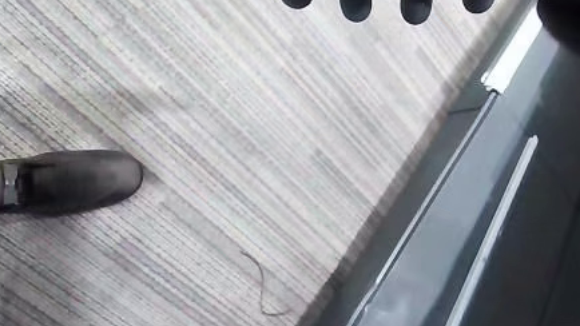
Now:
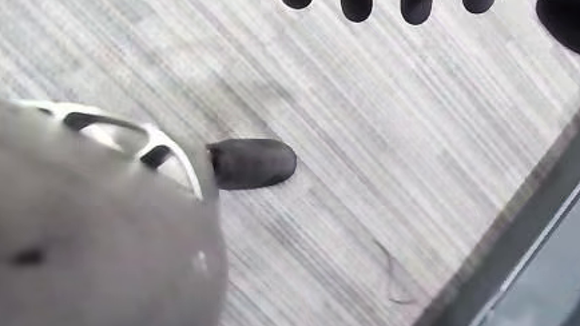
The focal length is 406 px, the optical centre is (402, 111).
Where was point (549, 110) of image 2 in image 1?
[416, 107]
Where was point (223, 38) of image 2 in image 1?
[39, 26]
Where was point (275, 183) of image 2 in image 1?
[116, 201]
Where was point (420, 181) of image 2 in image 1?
[292, 183]
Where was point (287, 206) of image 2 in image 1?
[133, 225]
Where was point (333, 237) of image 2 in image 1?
[193, 254]
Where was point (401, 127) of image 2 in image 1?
[270, 128]
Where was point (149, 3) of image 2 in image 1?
out of view
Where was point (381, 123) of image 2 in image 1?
[247, 125]
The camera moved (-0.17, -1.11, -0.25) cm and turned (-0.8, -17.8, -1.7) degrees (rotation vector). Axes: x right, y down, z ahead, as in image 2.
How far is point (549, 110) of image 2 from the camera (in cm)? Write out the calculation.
In image 1: (416, 107)
Lens distortion: small
With the camera's turn undone = (416, 107) rotated by (0.8, 17.8, 1.7) degrees = (548, 103)
Parallax in y = 103 - 110 = -7 px, too small to triangulate
Estimated depth ≈ 71.3 cm
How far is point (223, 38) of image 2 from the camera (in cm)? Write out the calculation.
In image 1: (39, 26)
Lens distortion: small
With the camera's turn undone = (39, 26) rotated by (0.8, 17.8, 1.7) degrees = (223, 29)
Parallax in y = 29 - 38 = -9 px, too small to triangulate
Estimated depth ≈ 55.3 cm
